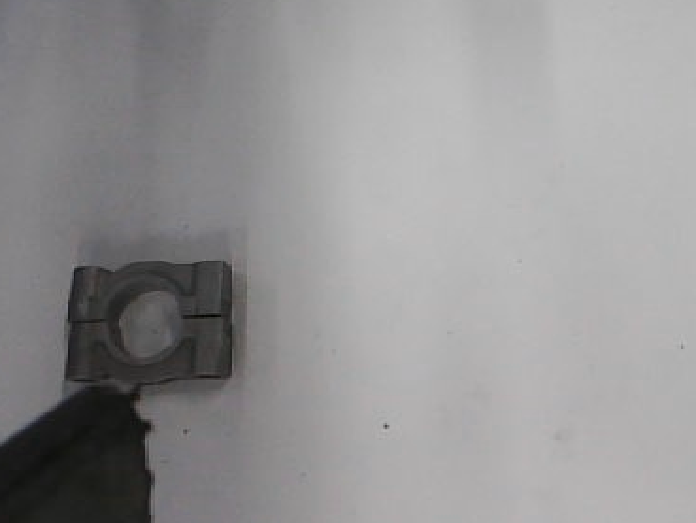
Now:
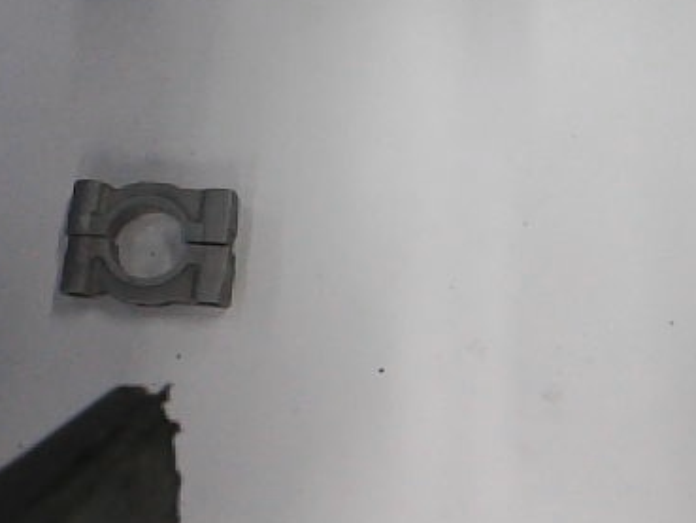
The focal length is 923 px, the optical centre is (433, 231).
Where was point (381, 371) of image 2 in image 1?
[386, 426]
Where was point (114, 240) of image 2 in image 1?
[115, 323]
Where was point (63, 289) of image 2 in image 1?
[68, 377]
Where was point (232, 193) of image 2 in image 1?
[223, 263]
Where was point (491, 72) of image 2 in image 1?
[472, 111]
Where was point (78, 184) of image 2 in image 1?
[76, 271]
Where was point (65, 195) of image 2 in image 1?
[66, 284]
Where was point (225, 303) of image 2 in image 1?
[225, 374]
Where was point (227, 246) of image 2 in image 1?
[221, 317]
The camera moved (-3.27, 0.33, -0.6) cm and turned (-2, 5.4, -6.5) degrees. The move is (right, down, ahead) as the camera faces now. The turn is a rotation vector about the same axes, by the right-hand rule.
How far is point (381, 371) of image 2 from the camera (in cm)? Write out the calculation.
In image 1: (386, 426)
Lens distortion: small
With the camera's turn undone = (386, 426) rotated by (2, -5.4, 6.5) degrees = (279, 383)
Disparity in x = 279 - 381 = -102 px
Pixels from centre = 279 - 433 = -154 px
Depth = (focal length · move right - pixels from centre · move ahead) / disparity = (923 · (-3.27) - (-154) · (-0.6)) / (-102) = (-3018.21 - 92.4) / (-102) = -3110.61 / (-102) = 30.5 cm
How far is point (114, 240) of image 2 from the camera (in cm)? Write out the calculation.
In image 1: (115, 323)
Lens distortion: small
With the camera's turn undone = (115, 323) rotated by (2, -5.4, 6.5) degrees = (8, 251)
Disparity in x = 8 - 114 = -106 px
Pixels from centre = 8 - 433 = -425 px
Depth = (focal length · move right - pixels from centre · move ahead) / disparity = (923 · (-3.27) - (-425) · (-0.6)) / (-106) = (-3018.21 - 255) / (-106) = -3273.21 / (-106) = 30.9 cm
